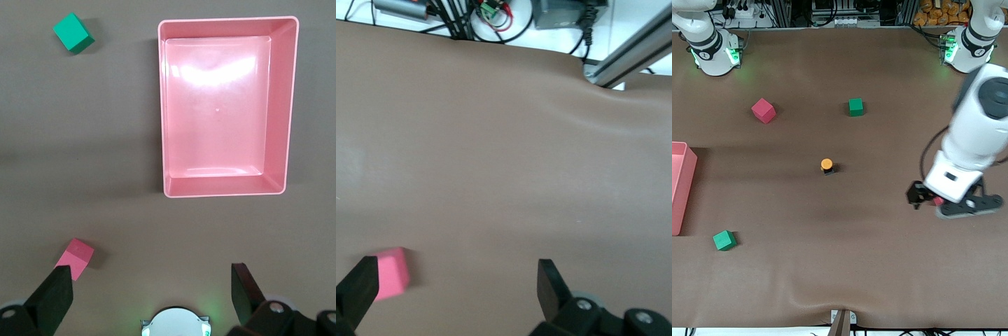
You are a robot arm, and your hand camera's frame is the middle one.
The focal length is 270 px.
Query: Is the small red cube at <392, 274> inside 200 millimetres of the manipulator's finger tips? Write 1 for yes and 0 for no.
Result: 0
